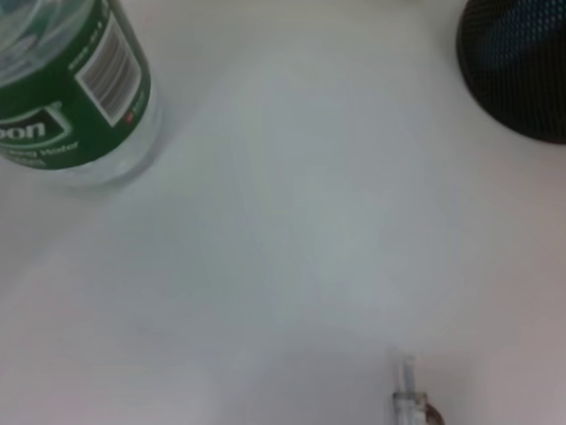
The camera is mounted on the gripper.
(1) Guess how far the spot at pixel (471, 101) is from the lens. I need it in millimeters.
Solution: 221 millimeters
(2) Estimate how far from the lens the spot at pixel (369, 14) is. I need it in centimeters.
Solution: 23.2 centimeters
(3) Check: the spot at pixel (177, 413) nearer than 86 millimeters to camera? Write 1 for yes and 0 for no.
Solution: 0
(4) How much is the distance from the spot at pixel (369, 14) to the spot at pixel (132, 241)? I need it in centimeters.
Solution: 12.8 centimeters
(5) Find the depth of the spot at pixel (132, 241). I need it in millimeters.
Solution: 208 millimeters
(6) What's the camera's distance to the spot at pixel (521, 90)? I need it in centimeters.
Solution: 20.4 centimeters
